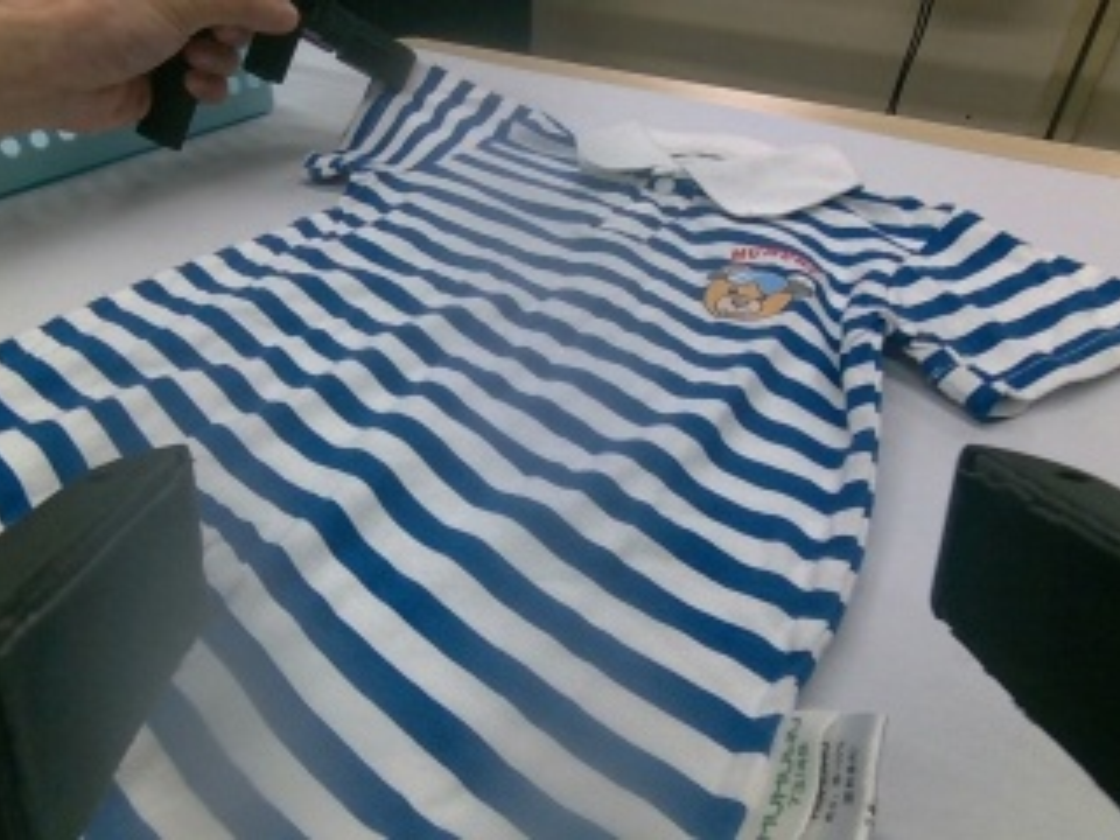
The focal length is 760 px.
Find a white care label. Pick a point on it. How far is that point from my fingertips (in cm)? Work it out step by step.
Where the fingertips would meet: at (556, 462), depth ≈ 11.2 cm
White care label: at (813, 771), depth ≈ 13.2 cm
Ahead = object depth - fingertip depth = 13.2 - 11.2 = 2.0 cm
Right of the fingertips ≈ 4.7 cm
Down from the fingertips ≈ 5.5 cm
Straight-line distance = √(ahead² + right² + down²) = √(2.0² + 4.7² + 5.5²) = 7.5 cm
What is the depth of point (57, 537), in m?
0.066
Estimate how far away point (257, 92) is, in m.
0.484
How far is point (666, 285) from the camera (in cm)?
28.8
